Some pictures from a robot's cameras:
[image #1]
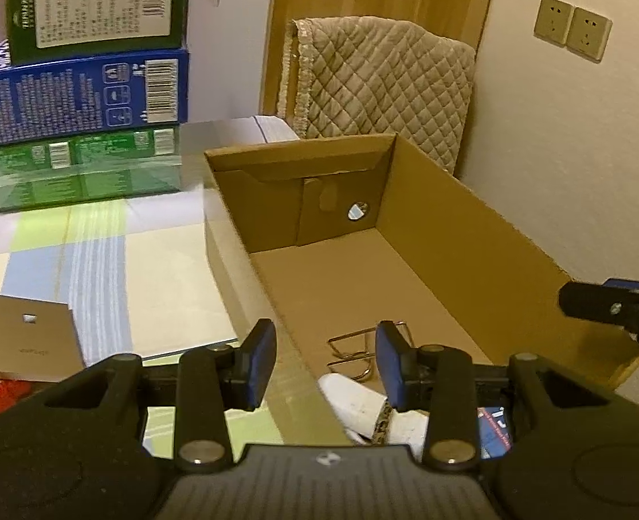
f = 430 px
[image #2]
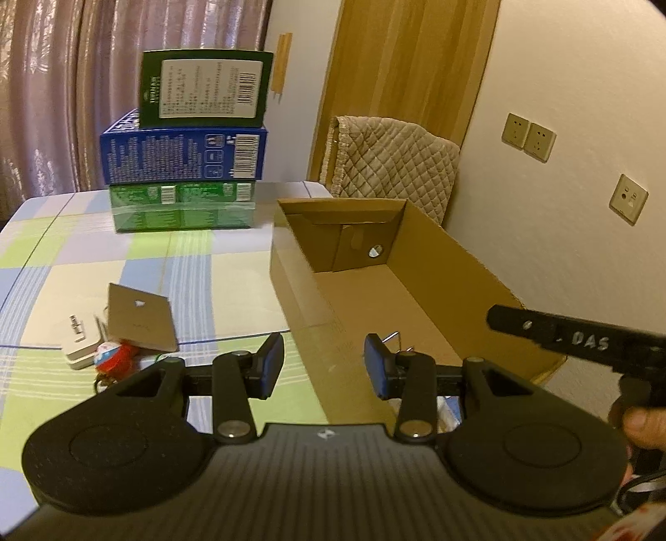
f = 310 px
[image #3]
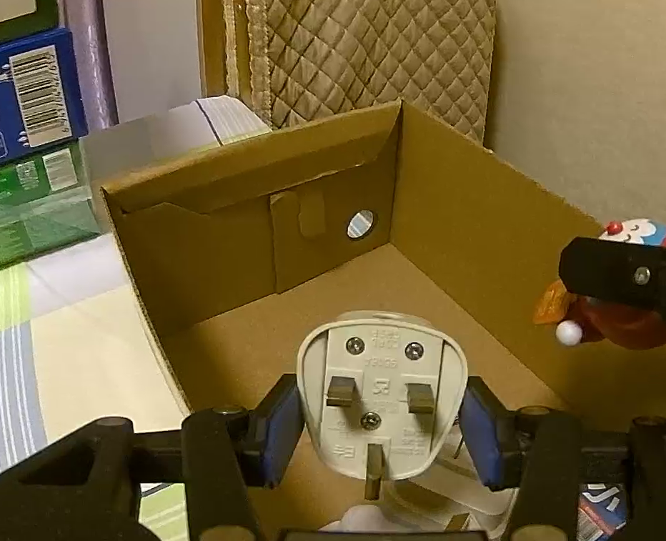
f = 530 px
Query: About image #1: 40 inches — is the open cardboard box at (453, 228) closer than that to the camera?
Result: yes
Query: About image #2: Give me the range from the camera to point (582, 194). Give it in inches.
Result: About 21.7 inches.
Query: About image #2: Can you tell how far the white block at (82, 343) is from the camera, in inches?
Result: Somewhere near 10.4 inches.
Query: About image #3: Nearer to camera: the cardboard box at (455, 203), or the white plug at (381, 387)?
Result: Should be the white plug.
